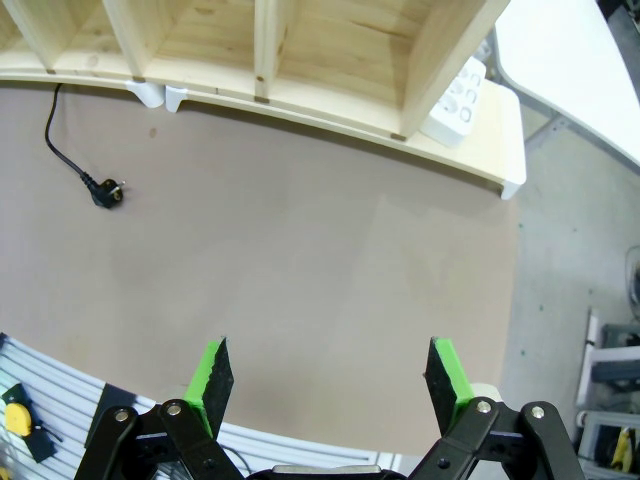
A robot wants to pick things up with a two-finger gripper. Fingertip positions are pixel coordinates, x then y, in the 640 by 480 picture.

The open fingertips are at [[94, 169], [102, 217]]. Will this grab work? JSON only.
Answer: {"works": true}

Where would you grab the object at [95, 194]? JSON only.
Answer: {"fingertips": [[79, 185], [127, 194]]}

